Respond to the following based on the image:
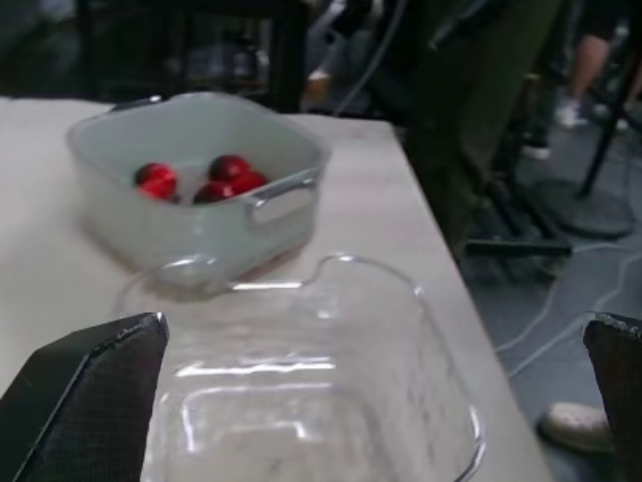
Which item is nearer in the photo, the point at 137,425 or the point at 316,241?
the point at 137,425

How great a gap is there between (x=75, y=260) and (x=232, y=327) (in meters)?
0.129

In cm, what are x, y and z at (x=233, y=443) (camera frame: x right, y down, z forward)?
(-4.5, 10.5, 30.9)

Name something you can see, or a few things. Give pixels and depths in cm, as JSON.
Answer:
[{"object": "basin", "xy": [181, 227], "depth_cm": 37.6}]

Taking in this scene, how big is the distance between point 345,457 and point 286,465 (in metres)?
0.031

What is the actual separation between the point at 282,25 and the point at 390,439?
102.6 centimetres

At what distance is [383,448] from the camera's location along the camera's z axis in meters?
0.316

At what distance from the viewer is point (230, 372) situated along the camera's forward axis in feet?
1.146

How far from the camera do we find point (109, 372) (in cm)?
7.6

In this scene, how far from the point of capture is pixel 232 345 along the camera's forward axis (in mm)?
367

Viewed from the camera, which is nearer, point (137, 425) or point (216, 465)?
point (137, 425)

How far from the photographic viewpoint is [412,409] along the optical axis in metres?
0.343

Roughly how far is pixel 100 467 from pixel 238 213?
32.5 centimetres

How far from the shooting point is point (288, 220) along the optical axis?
439mm

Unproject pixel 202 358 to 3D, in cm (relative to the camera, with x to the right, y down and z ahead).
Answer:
(-6.9, 6.9, 35.5)

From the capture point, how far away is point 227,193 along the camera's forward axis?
0.468 meters

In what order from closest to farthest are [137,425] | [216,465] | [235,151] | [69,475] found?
1. [69,475]
2. [137,425]
3. [216,465]
4. [235,151]

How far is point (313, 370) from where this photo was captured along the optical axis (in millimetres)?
359
